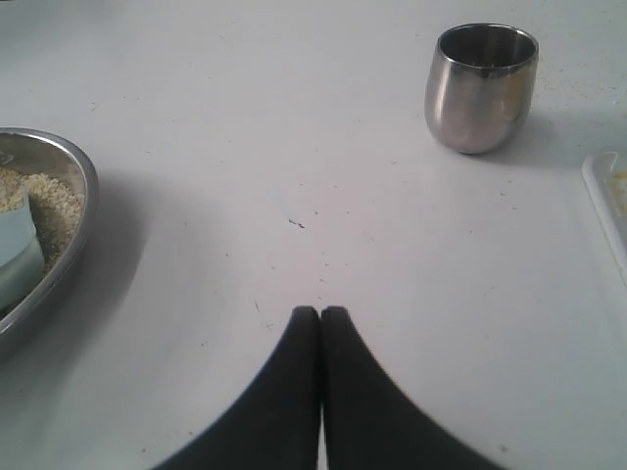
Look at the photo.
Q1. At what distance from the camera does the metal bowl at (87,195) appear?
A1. 304mm

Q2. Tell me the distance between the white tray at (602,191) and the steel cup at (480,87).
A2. 105mm

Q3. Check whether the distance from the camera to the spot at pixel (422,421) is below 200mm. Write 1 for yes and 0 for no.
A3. 1

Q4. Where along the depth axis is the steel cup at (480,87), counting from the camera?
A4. 314mm

